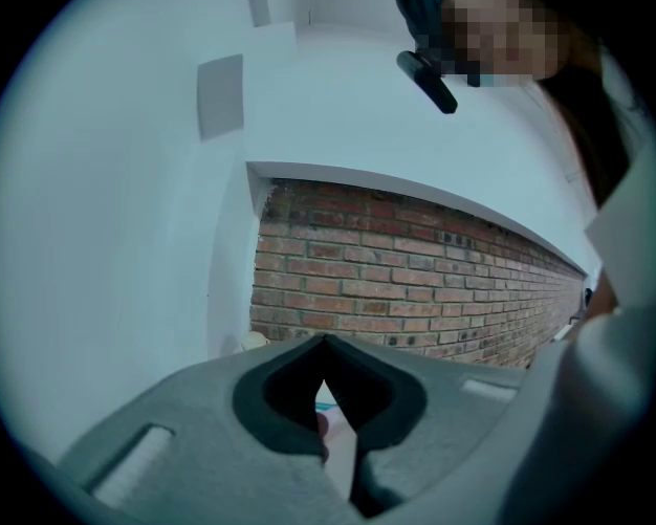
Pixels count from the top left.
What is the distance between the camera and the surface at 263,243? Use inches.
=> Roughly 20.4 in.
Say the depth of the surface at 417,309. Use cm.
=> Roughly 53.6 cm.
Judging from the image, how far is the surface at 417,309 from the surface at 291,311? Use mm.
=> Roughly 456 mm.
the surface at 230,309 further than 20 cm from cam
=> Yes.
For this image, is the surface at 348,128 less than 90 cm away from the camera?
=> Yes.
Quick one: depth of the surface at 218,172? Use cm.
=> Roughly 31.7 cm.
